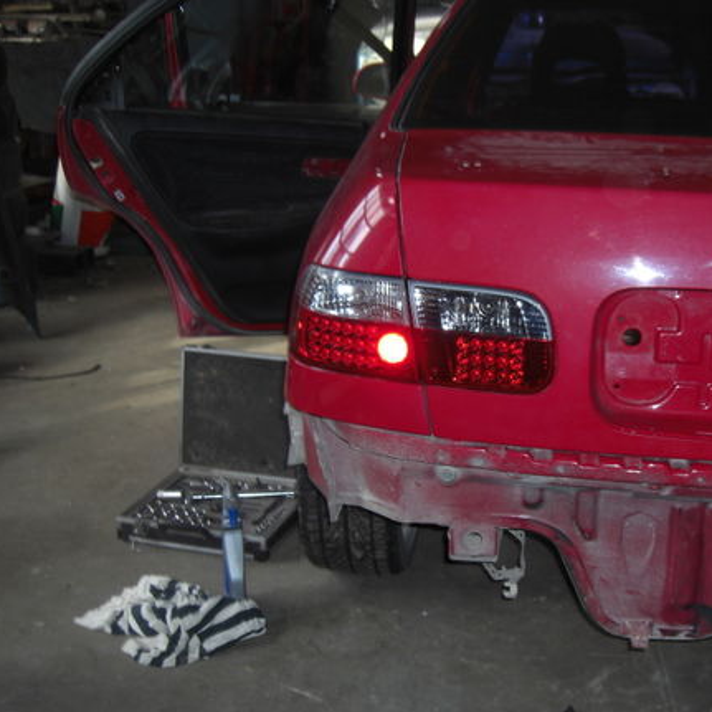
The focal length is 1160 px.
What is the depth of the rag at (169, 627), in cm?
236.2
